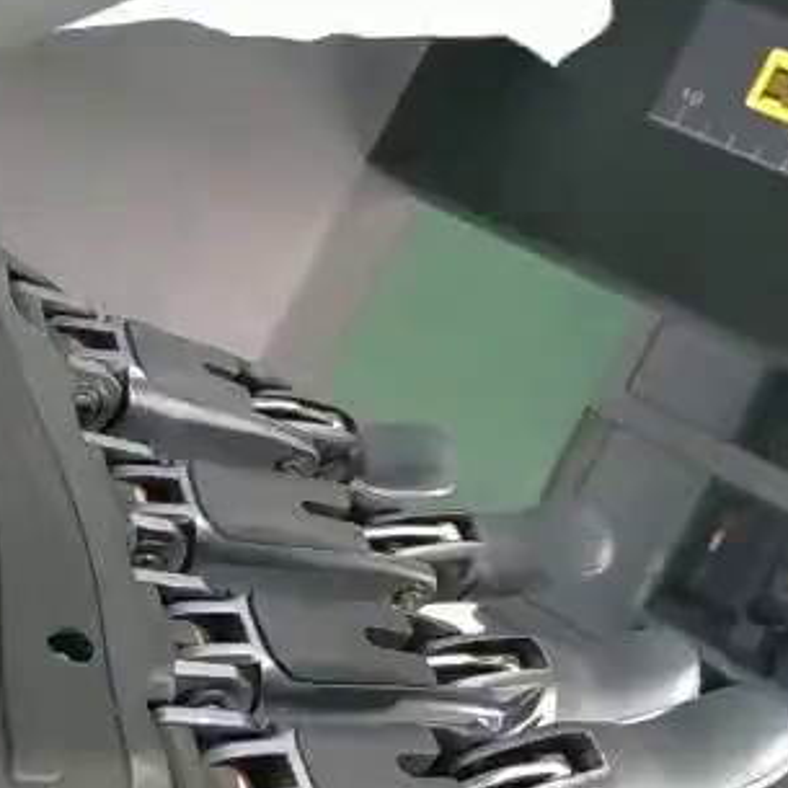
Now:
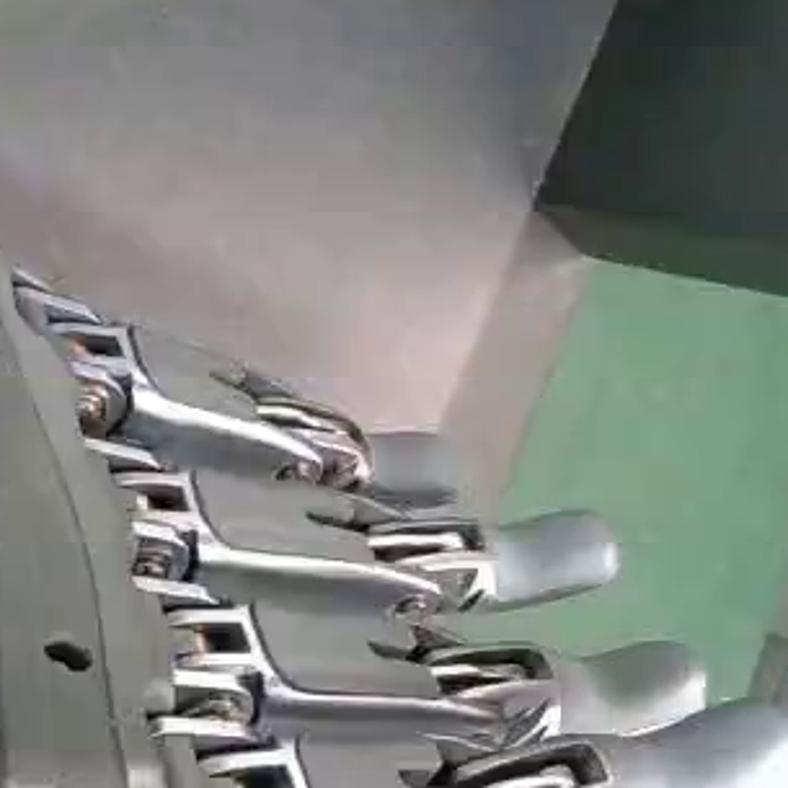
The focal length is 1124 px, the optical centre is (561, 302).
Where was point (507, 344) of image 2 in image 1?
[337, 273]
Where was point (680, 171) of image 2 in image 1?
[492, 162]
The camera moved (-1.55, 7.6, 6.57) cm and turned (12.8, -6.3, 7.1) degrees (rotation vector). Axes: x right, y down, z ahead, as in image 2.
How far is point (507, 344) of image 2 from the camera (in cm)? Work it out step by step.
In image 1: (337, 273)
Lens distortion: small
Corrected for the turn = (337, 273) rotated by (-12.8, 6.3, -7.1) degrees = (474, 546)
Parallax in y = 546 - 344 = 202 px
Pixels from centre = 546 - 302 = 244 px
Depth = (focal length * move down - pixels from centre * move ahead) / parallax = (1124 * 7.6 - 244 * 6.57) / 202 = (8542.4 - 1603.08) / 202 = 6939.32 / 202 = 34.4 cm
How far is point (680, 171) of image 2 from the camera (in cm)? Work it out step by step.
In image 1: (492, 162)
Lens distortion: small
Corrected for the turn = (492, 162) rotated by (-12.8, 6.3, -7.1) degrees = (615, 416)
Parallax in y = 416 - 171 = 245 px
Pixels from centre = 416 - 302 = 114 px
Depth = (focal length * move down - pixels from centre * move ahead) / parallax = (1124 * 7.6 - 114 * 6.57) / 245 = (8542.4 - 748.98) / 245 = 7793.42 / 245 = 31.8 cm
